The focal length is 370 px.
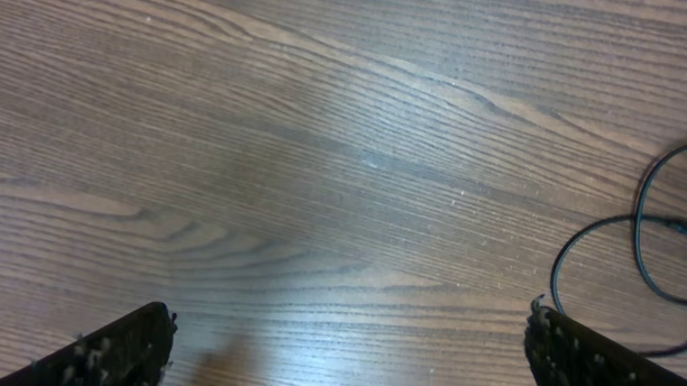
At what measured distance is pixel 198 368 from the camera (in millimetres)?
311

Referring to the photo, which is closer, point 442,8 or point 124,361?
point 124,361

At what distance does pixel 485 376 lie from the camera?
327 millimetres

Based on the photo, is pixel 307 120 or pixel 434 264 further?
pixel 434 264

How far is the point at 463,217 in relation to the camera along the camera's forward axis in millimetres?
303

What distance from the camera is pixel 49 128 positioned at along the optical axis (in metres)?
0.28

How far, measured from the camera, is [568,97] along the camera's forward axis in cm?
29.2

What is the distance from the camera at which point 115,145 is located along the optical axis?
0.918ft

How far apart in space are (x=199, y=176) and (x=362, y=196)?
0.13 meters

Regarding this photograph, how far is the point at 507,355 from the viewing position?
325 millimetres

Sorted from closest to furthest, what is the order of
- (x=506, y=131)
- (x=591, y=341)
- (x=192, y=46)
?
(x=591, y=341) < (x=192, y=46) < (x=506, y=131)

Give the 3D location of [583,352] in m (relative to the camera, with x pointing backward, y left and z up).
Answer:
(-0.072, -0.049, -0.032)

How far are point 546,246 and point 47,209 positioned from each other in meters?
0.41

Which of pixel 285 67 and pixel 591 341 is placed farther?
pixel 285 67

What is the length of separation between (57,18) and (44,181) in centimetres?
12.0

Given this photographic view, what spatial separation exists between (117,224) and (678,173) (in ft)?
1.54

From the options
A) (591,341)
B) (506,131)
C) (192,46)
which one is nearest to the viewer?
(591,341)

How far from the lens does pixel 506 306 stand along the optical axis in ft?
1.04

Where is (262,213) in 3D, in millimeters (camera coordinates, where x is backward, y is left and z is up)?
(-294, 65, -17)

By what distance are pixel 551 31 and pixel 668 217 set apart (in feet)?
0.64

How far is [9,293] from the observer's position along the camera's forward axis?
29.3cm

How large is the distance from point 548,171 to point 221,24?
28.4 centimetres

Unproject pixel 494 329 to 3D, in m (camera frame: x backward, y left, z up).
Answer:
(-0.320, -0.135, -0.122)
